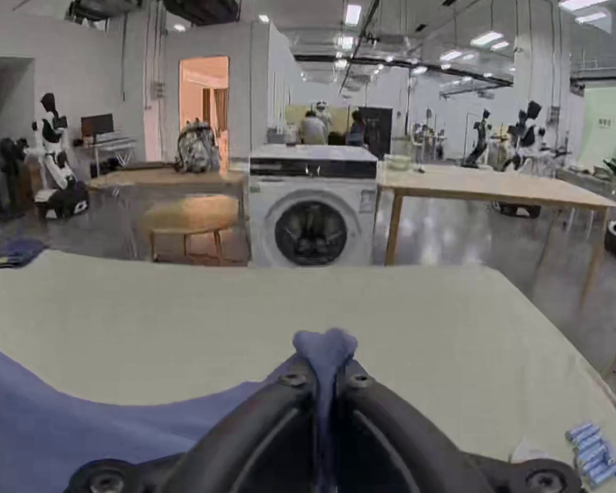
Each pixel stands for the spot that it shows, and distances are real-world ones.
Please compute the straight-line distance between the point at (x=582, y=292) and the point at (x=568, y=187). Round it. 3 ft.
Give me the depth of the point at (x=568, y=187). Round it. 5 ft.
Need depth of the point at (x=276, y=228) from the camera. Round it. 5 ft.
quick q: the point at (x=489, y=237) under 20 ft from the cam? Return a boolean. True
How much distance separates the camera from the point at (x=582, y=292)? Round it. 6 ft.
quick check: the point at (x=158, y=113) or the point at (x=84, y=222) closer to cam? The point at (x=84, y=222).
